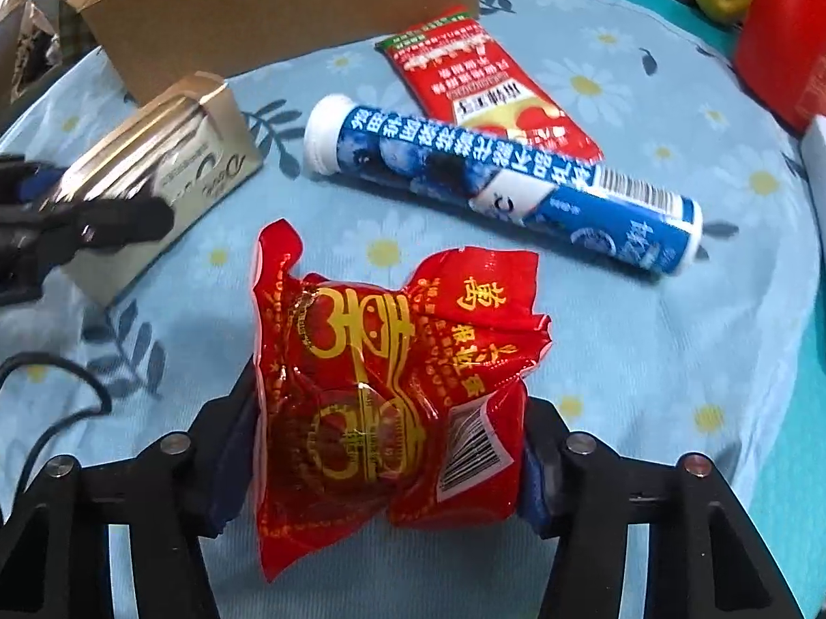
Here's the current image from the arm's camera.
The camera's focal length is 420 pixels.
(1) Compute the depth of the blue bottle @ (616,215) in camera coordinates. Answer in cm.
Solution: 11.9 centimeters
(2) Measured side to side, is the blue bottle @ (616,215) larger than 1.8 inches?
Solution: no
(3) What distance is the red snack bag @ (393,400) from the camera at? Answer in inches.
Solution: 3.7 inches
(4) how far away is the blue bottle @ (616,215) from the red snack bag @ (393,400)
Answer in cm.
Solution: 9.0 centimeters
